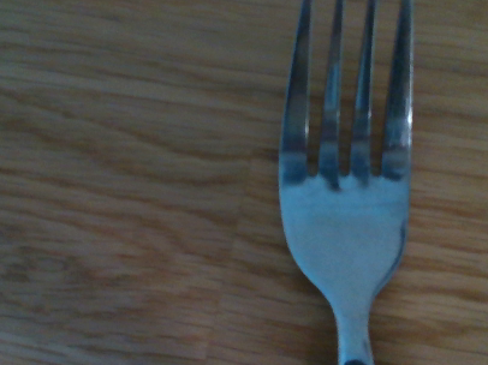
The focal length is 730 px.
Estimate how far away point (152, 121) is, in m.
0.162
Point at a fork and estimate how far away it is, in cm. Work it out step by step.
Location: (346, 229)
Endpoints: (280, 208), (408, 213)
Span in pixels = √((408 − 280)² + (213 − 208)²) = 128 px
True span ≈ 2.6 cm
Distance from the camera = focal length × true span ÷ span in pixels = 730 × 2.6 ÷ 128 = 14.8 cm
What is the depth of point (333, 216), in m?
0.150
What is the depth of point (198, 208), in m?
0.158
